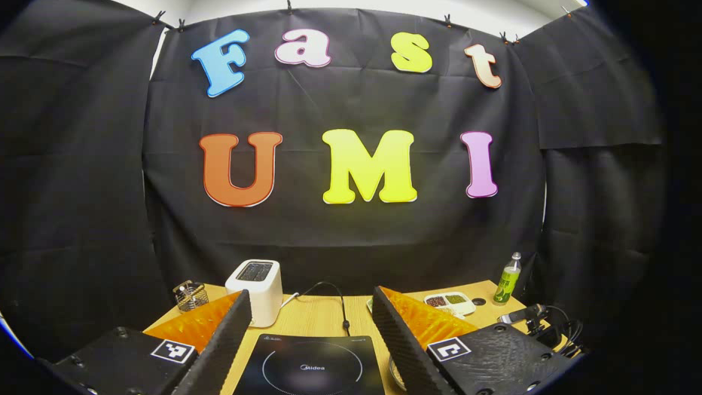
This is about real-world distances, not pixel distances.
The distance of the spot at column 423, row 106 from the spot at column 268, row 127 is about 23.0 in.
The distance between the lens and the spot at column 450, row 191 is 33.4 in.
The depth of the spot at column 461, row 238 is 34.4 in.
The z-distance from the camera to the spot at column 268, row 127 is 30.1 in.
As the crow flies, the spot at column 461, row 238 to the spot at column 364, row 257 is 15.5 in.
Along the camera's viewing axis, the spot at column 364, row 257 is 33.0 in out.
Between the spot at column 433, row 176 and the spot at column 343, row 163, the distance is 13.0 in.
